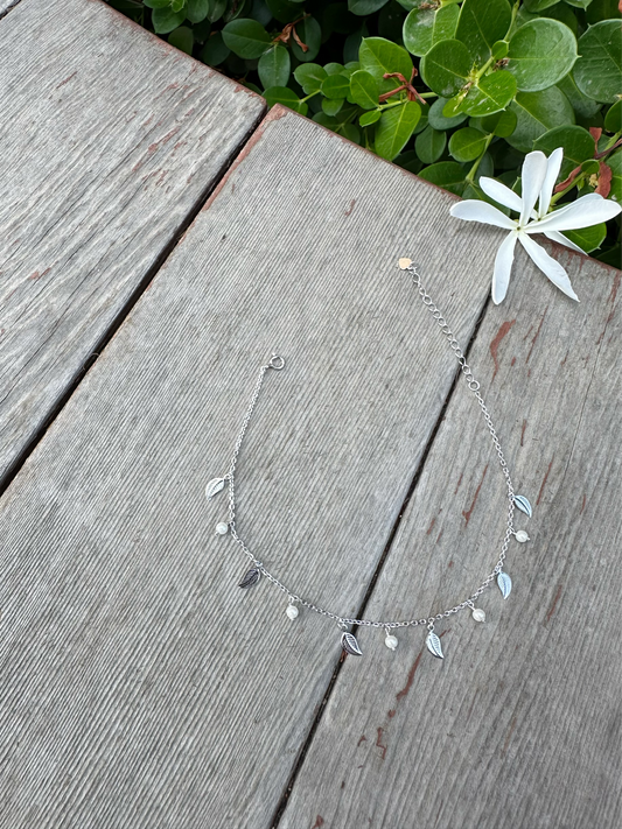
Input: If you stretched a string from the white flower at (535, 218) straight to the green leaf at (540, 54), how long would it be? (Unit: cm) Roughly is fine. Answer in JSON.
Output: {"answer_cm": 7}
Input: Measure how far the silver necklace at (367, 623) and the spot at (284, 564) are from each other. (Unit: cm) Roughly is fine. Answer in JSON.
Output: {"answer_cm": 4}
Input: The spot at (389, 700) from the spot at (203, 127), distance? (Unit: cm) Roughly is fine. Answer in JSON.
Output: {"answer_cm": 27}
Input: What is the distance between the camera and the green leaf at (540, 54)? (Unit: cm) Roughly is fine. Answer in JSON.
Output: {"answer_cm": 35}
